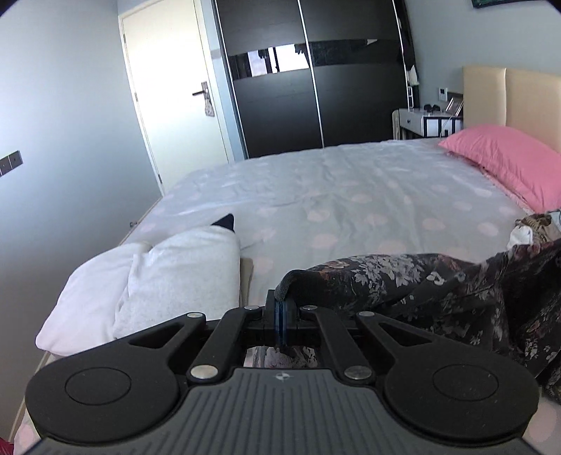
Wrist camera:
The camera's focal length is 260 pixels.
Please compare the bed near (350, 196) and the point at (479, 98) and say which is nearer to the camera. the bed near (350, 196)
What's the z-distance of the white door near (168, 87) from the camera in cm? 196.7 cm
As seen in the photo, which lies farther from the camera: the point at (272, 239) or the point at (335, 177)? the point at (335, 177)
Please identify which of the point at (189, 308) and the point at (218, 200) is nearest the camera. the point at (189, 308)
Please tell me the depth of the point at (227, 177) as seen from the camera. Measure in cm. 125.2 cm
